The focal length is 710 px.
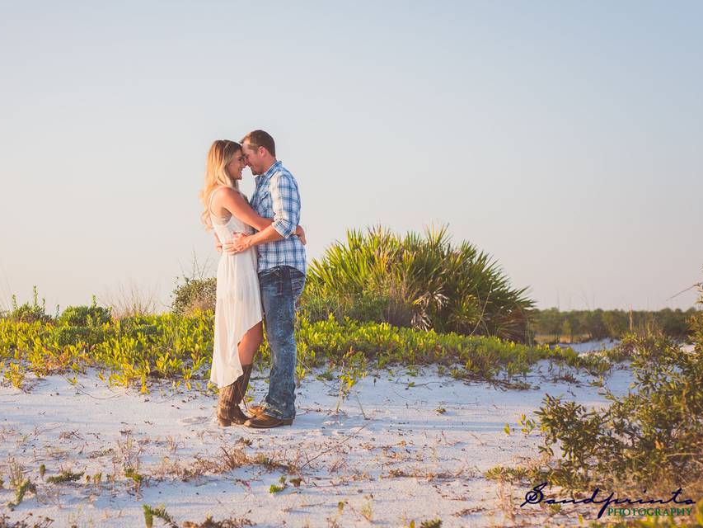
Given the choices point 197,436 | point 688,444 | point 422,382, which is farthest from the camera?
point 422,382

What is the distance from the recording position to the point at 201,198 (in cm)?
651

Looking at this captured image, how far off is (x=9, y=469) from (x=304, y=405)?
9.74 feet

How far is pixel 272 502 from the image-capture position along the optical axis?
182 inches

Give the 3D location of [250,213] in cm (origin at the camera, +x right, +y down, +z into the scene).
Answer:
(-88, -44, 618)

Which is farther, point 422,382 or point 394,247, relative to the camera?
point 394,247

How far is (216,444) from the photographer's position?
238 inches

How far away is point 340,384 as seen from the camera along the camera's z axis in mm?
7937

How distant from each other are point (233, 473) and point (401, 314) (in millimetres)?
7696

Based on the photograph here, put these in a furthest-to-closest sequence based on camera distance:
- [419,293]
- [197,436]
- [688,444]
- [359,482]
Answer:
[419,293] > [197,436] > [359,482] > [688,444]

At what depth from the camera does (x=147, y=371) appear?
8.00m

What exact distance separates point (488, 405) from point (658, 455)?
3568mm

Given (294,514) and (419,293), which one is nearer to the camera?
(294,514)

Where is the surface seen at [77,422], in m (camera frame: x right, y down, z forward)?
(-2.66, 1.54, 6.84)

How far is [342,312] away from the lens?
39.5ft

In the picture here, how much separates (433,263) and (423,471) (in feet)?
29.5

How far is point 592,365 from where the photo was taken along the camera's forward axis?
408 inches

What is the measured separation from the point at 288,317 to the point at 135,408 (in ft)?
6.83

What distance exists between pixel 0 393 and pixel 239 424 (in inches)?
119

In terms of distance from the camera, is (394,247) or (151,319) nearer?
(151,319)

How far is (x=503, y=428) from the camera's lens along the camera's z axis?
22.8 ft

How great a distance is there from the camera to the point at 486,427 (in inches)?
274

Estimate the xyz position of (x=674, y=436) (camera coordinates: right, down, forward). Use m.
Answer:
(2.01, 1.08, 4.48)
